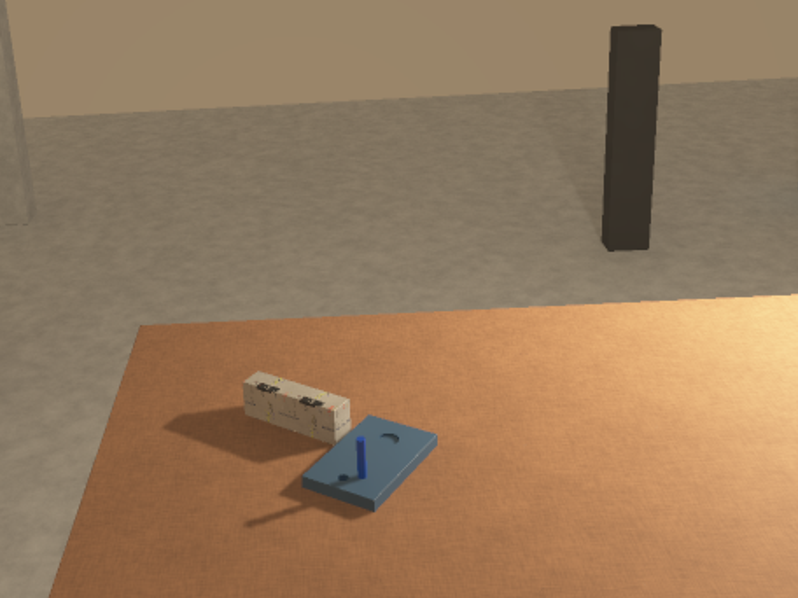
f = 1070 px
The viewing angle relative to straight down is 65°.
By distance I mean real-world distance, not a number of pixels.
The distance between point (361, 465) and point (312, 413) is 11.6 cm.
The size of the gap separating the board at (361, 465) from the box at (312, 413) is 0.9 cm.
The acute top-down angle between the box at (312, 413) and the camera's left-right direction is 31°.
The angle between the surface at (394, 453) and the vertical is 88°.
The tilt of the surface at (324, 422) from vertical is 0°.
